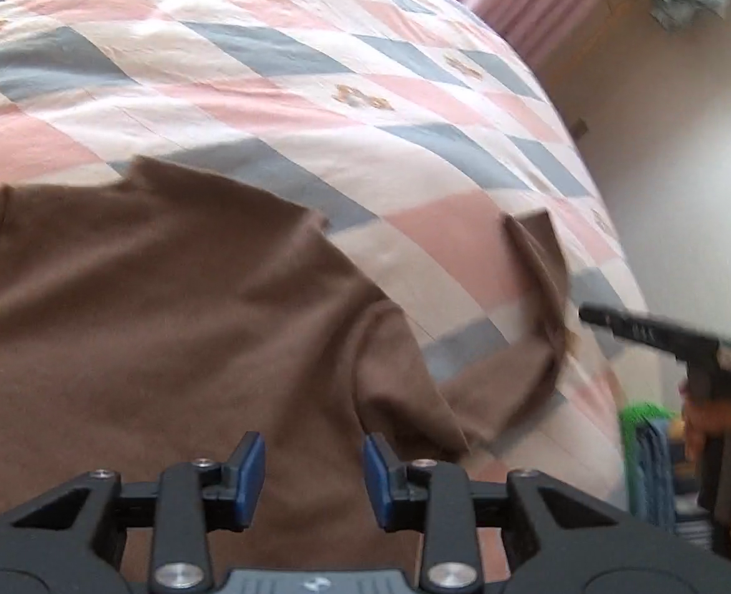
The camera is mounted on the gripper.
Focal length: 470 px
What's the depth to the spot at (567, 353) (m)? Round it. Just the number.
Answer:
0.50
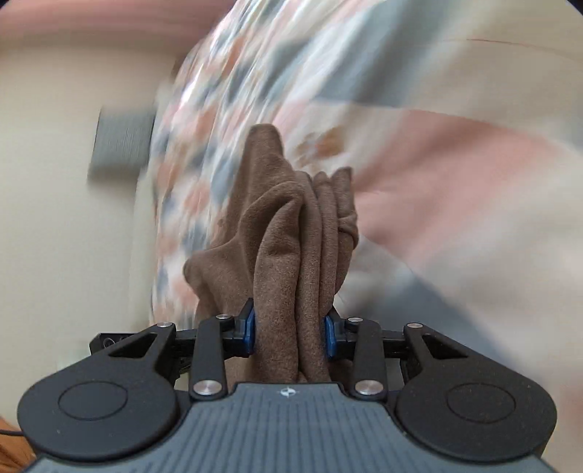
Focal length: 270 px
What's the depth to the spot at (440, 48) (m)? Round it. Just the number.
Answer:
0.15
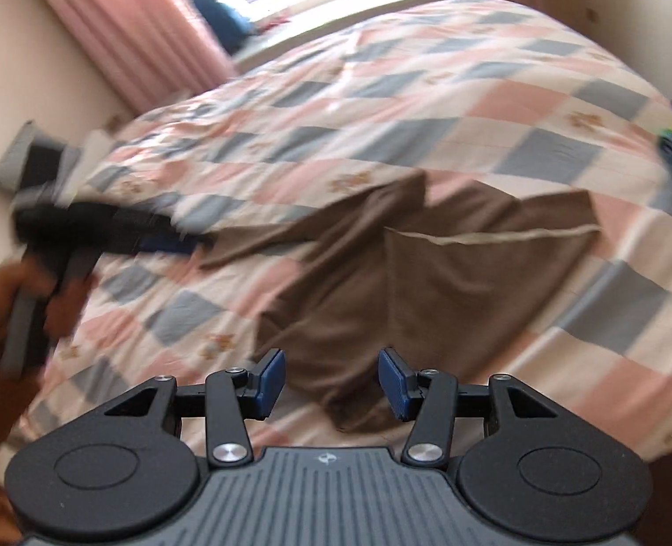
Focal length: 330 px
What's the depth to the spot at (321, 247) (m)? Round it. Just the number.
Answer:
0.51
